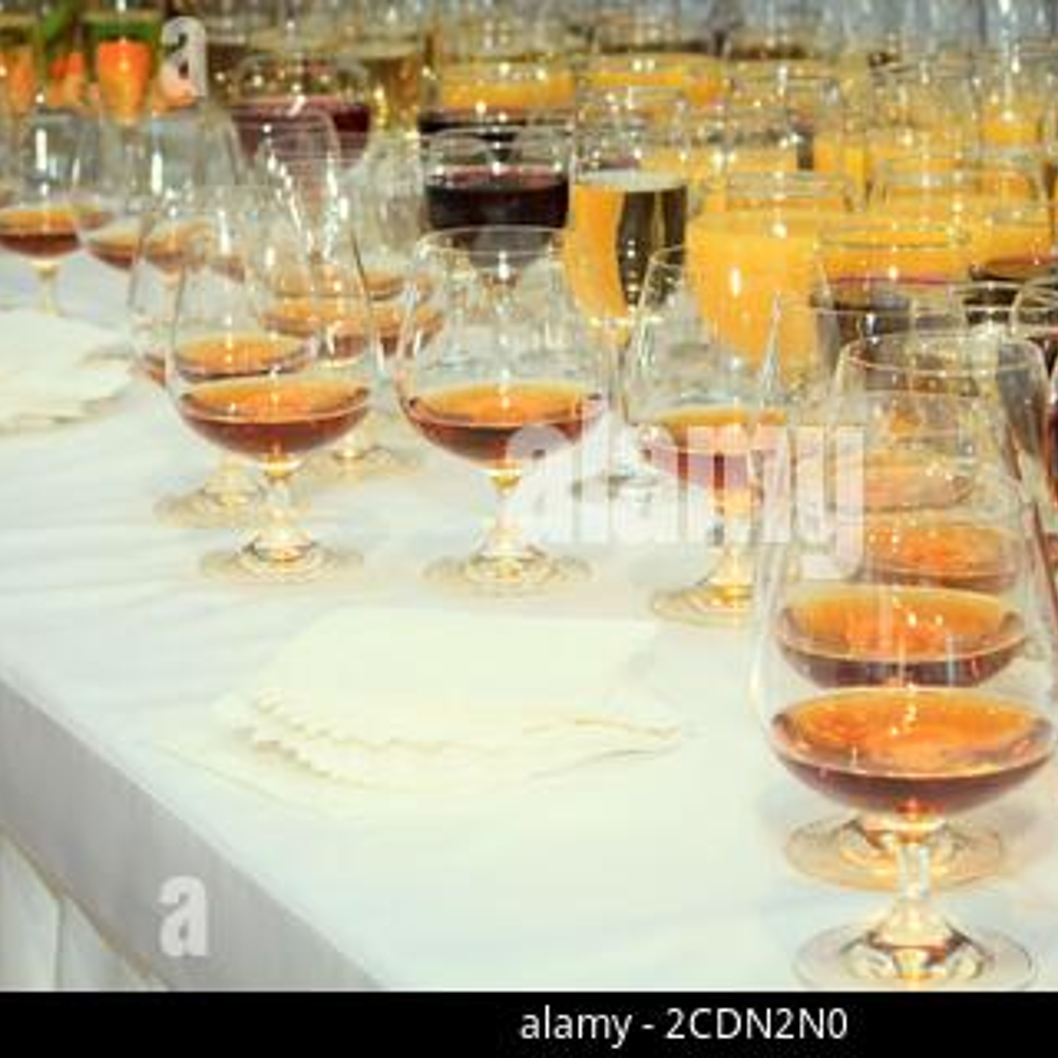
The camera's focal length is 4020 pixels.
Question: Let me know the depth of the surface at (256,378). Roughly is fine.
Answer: I'd estimate 61 inches.

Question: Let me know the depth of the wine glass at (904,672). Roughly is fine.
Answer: I'd estimate 43 inches.

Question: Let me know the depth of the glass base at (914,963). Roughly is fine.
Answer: I'd estimate 44 inches.

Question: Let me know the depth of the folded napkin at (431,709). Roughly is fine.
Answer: I'd estimate 50 inches.

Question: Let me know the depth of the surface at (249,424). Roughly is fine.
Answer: I'd estimate 59 inches.

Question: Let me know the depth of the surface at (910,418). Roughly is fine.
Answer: I'd estimate 46 inches.

